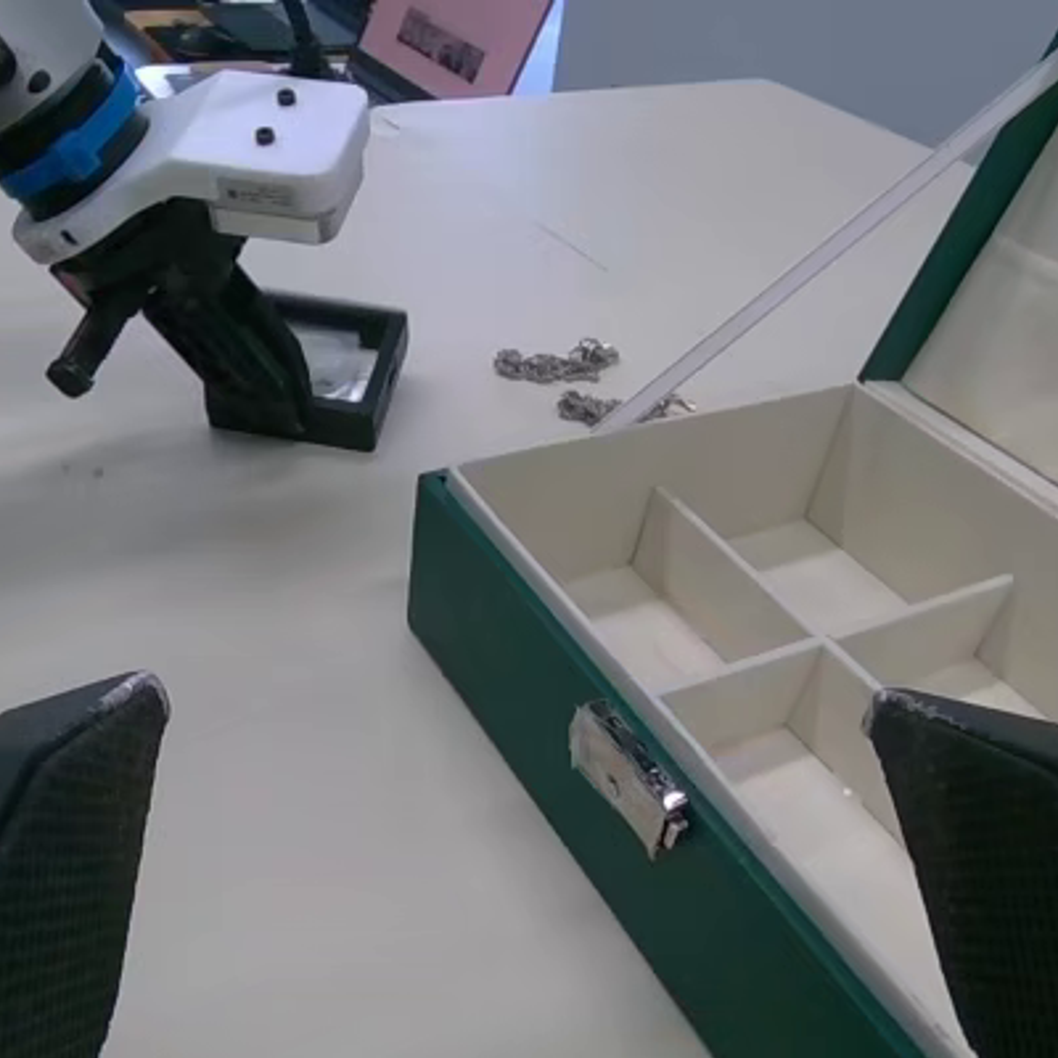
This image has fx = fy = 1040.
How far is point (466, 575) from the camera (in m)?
0.29
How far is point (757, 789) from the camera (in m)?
0.29
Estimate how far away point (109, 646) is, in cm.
31.4
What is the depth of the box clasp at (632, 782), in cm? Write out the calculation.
True size ≈ 3.7 cm
Endpoints: (575, 715), (680, 838)
Size in pixels = √((680 − 575)² + (838 − 715)²) = 162 px
Depth = focal length × true size ÷ size in pixels = 1040 × 3.7 ÷ 162 = 23.8 cm
